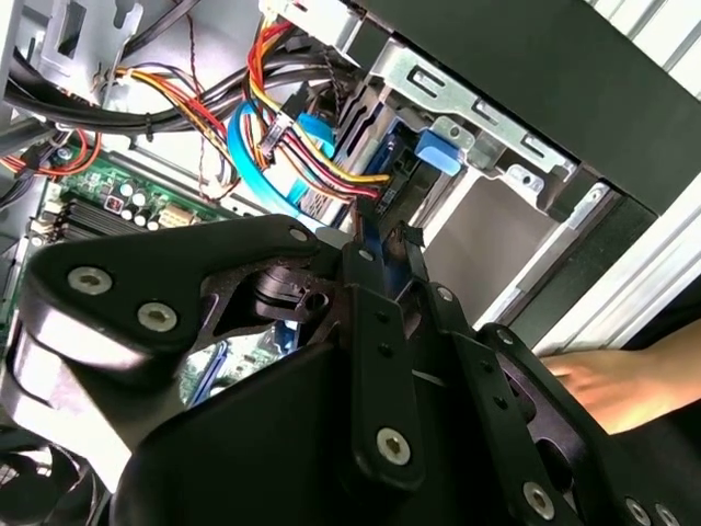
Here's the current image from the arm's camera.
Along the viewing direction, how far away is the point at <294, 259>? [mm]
roughly 107 millimeters
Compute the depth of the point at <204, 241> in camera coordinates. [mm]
roughly 91 millimeters
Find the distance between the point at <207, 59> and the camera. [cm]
roughly 27.3 centimeters
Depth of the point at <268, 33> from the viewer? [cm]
roughly 16.2 centimeters
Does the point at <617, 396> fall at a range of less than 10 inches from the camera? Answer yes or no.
no
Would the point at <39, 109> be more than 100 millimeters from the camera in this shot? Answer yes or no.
yes
